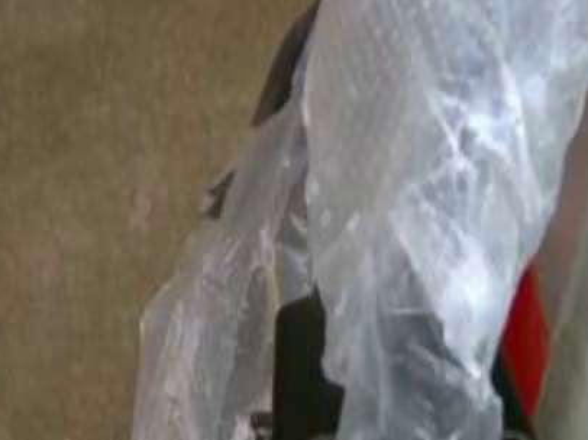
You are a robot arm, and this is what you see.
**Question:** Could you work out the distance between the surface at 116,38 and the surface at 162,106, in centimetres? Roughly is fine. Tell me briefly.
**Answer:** distance from the surface at 116,38 to the surface at 162,106 is roughly 6cm

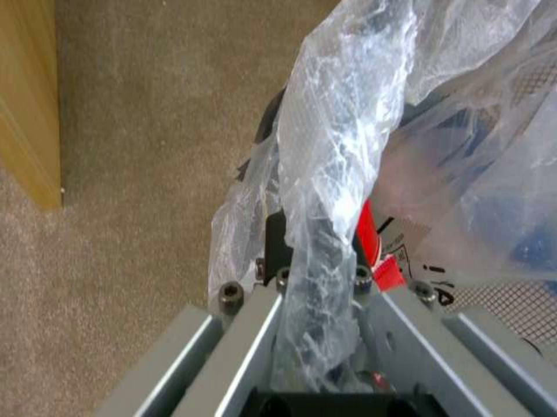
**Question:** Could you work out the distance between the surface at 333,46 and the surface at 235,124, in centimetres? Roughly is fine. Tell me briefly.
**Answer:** distance from the surface at 333,46 to the surface at 235,124 is roughly 45cm

